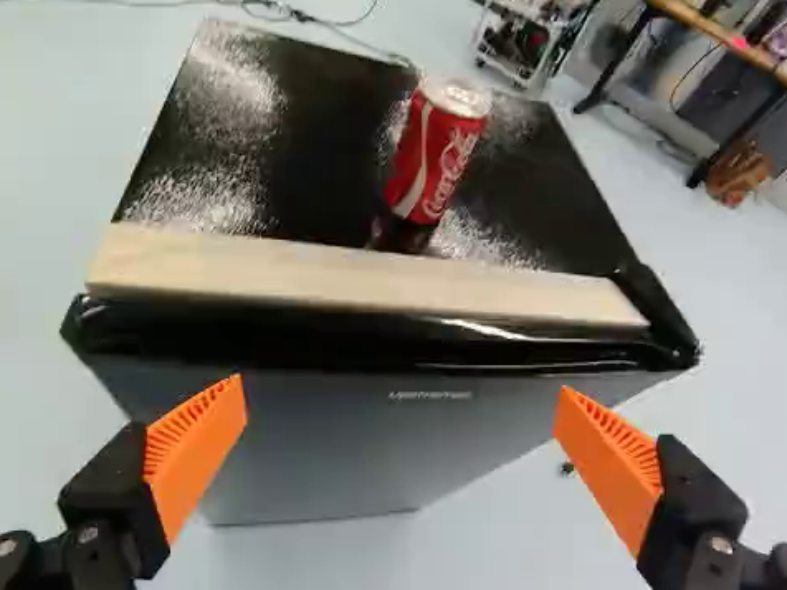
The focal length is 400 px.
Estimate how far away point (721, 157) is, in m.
2.50
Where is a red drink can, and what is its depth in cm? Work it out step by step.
Location: (434, 159)
Opposite edges: (400, 252), (456, 84)
Size in the image = sqrt((456 - 400)^2 + (252 - 84)^2) = 177 px
Physical size: about 13.4 cm
Depth = focal length * physical size / size in the image = 400 * 13.4 / 177 = 30.3 cm
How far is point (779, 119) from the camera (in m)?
2.53
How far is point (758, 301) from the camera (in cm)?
199.1
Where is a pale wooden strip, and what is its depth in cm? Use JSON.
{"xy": [356, 275], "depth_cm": 30.8}
